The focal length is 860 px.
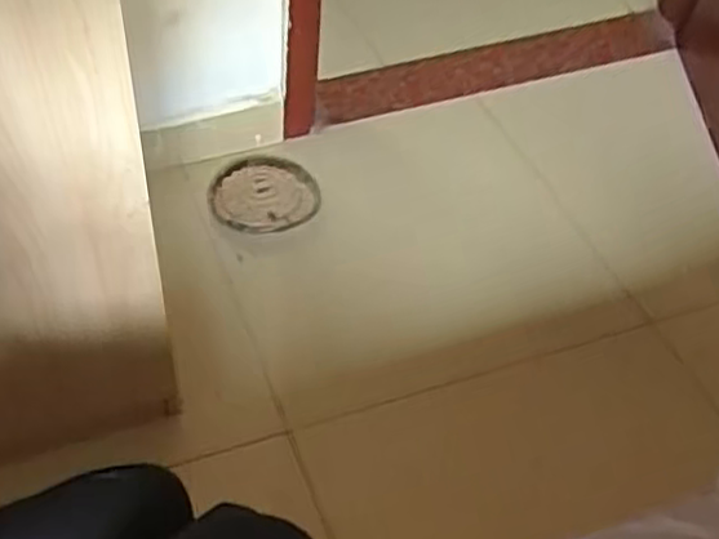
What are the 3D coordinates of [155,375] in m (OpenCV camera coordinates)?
(-0.259, 0.134, 1.053)

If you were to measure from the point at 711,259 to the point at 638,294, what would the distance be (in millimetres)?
124

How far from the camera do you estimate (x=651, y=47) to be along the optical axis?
6.239ft

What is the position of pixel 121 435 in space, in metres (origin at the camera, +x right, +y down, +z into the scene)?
(-0.318, 0.221, 1.105)

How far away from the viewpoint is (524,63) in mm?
1765

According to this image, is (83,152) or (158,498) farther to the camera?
(83,152)

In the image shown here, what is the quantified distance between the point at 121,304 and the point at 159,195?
1.736ft

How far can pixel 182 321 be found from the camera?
48.59 inches

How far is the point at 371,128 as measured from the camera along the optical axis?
1594 mm

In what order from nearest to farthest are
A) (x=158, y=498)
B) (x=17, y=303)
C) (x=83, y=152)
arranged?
1. (x=158, y=498)
2. (x=83, y=152)
3. (x=17, y=303)

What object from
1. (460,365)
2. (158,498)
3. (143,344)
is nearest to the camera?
(158,498)

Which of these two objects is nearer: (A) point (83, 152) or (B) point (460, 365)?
(A) point (83, 152)

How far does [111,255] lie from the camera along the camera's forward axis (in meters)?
0.861

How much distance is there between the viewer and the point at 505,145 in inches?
63.44

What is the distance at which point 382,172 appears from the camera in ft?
5.004

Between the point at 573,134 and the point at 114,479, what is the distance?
1218mm

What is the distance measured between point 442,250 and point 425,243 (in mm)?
32

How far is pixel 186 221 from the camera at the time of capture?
4.466 ft

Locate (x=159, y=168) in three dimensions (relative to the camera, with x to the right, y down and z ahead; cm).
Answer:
(-34.5, -17.2, 144.5)

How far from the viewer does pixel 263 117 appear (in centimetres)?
143.9

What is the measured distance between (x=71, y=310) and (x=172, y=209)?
501 mm

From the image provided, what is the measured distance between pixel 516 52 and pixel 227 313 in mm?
869
